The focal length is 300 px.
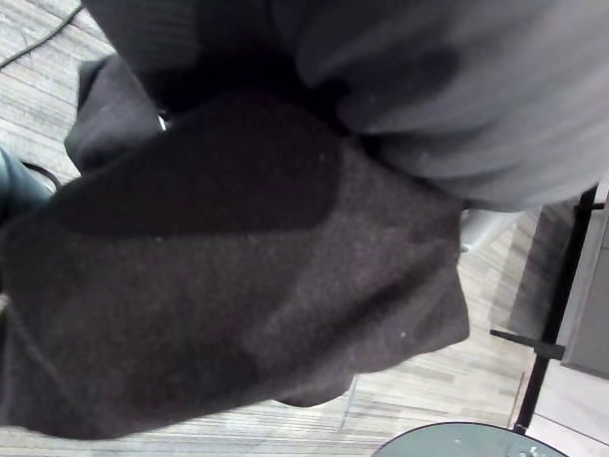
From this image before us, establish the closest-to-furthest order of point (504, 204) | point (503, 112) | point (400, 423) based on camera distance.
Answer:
point (503, 112), point (504, 204), point (400, 423)

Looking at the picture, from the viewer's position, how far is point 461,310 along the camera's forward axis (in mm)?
85

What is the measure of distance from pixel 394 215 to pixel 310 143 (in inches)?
1.03

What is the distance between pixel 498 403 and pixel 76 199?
175.1 centimetres

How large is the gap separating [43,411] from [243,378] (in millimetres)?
43

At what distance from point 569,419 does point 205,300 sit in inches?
66.96

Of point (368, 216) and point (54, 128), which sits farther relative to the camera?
point (54, 128)

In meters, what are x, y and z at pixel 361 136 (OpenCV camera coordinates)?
(0.013, -0.021, 0.069)

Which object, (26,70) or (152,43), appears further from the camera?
(26,70)

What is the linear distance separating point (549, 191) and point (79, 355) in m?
0.105

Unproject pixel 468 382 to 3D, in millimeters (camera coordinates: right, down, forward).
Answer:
(674, 633, 1191)

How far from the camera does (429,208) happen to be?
73mm

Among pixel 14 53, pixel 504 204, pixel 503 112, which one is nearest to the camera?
pixel 503 112

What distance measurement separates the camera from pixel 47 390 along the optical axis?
0.212ft

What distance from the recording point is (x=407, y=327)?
0.075 m

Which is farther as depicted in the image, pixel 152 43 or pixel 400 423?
pixel 400 423

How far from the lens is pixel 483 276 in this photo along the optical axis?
43.60 inches

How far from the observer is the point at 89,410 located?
6.3 cm

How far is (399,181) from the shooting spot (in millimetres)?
71

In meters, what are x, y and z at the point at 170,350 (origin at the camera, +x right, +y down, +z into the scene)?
(-0.028, 0.026, 0.064)

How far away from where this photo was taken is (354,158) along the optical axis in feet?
0.228

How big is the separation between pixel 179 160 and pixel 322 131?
1.26 inches

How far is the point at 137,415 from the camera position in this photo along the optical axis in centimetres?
6.3
